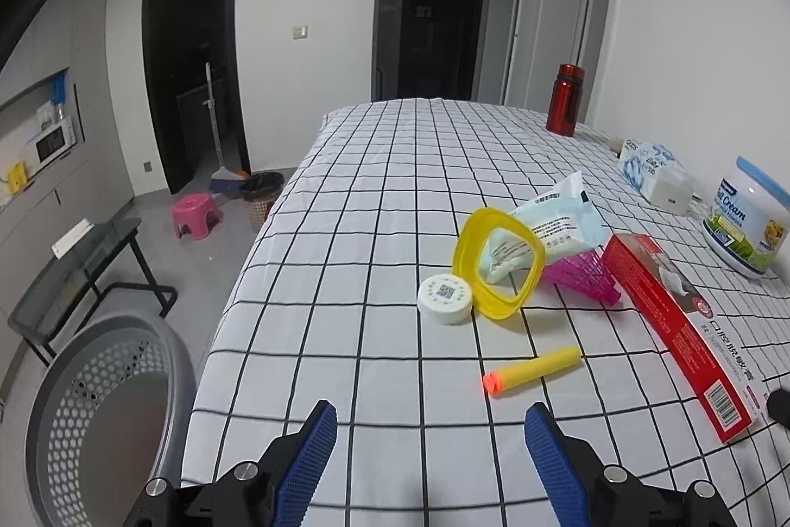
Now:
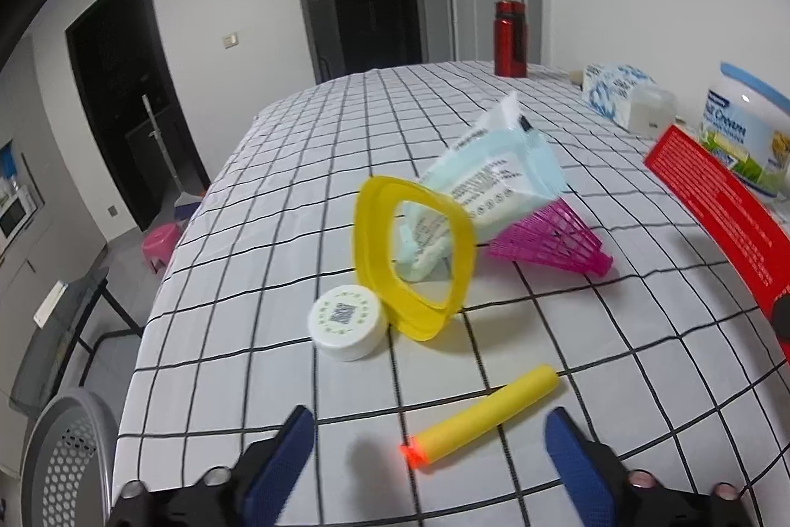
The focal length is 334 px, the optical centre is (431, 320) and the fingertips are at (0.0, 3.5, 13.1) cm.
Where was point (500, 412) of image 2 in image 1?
[543, 369]
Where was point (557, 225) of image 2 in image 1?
[589, 265]
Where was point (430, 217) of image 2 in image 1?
[511, 242]
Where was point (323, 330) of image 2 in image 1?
[431, 299]
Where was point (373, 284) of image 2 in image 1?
[464, 278]
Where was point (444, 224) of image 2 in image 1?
[521, 248]
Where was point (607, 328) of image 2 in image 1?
[611, 337]
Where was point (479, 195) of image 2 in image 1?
[549, 235]
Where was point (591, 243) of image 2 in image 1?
[607, 282]
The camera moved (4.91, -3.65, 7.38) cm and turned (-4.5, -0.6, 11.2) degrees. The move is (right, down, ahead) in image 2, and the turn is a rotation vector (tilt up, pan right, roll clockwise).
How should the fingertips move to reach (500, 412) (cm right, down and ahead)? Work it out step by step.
In image 1: (543, 369)
Lens distortion: small
Without the rotation = (543, 369) rotated by (4.5, 0.6, -11.2) degrees = (551, 320)
Shift in y = 320 - 412 = -92 px
Pixels from centre = 320 - 320 = 0 px
Depth = (focal length * move down - pixels from centre * move ahead) / shift = (334 * (-3.65) - 0 * 7.38) / (-92) = (-1219.1 - 0) / (-92) = -1219.1 / (-92) = 13.3 cm
Right of the camera = (x - centre x) * depth / focal length = (500 - 431) * 13.3 / 334 = 2.7 cm
Down from the camera = (y - centre y) * depth / focal length = (412 - 320) * 13.3 / 334 = 3.7 cm
Offset = (right, down, depth) - fingertips = (2.7, 3.7, 13.3) - (0.0, 3.5, 13.1) = (2.7, 0.2, 0.2) cm
Would closing now pinch that exact spot? maybe
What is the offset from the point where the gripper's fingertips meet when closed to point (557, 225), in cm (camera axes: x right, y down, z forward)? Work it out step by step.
In image 1: (589, 265)
Lens distortion: too large to triangulate
Depth by eye: about 17.2 cm
Right of the camera: about 7.1 cm
Down from the camera: about -5.3 cm
Offset = (right, down, depth) - fingertips = (7.1, -5.3, 17.2) - (0.0, 3.5, 13.1) = (7.1, -8.8, 4.1) cm
Would closing now pinch that exact spot? no
